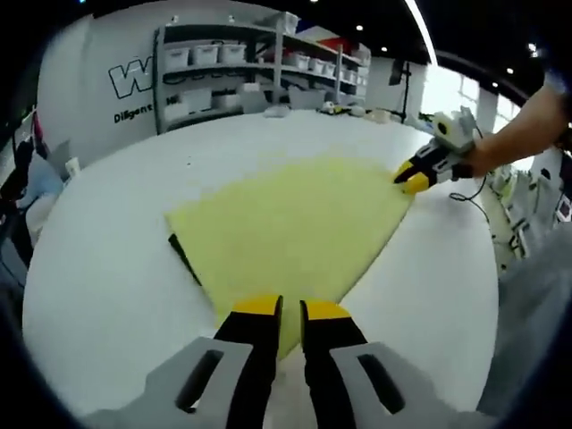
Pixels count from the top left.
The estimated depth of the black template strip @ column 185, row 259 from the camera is 164 mm.
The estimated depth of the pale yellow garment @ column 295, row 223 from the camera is 218 mm.
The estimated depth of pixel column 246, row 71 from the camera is 2265 mm.
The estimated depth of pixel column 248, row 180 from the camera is 303 mm.
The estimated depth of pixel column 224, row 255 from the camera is 173 mm.
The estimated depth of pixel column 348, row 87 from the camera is 3789 mm.
